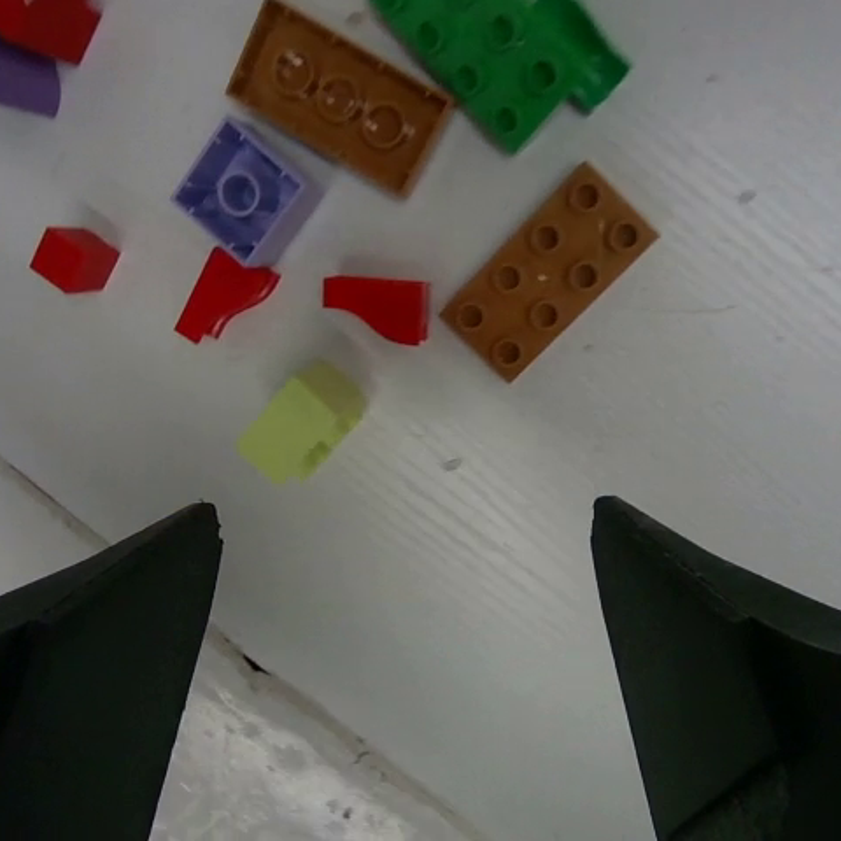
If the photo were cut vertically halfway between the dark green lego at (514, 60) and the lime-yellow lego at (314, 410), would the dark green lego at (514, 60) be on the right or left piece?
right
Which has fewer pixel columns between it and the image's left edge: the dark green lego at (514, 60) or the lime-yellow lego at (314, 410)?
the lime-yellow lego
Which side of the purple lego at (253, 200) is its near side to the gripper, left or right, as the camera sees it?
right
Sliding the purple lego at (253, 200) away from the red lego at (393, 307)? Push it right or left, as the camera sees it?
left
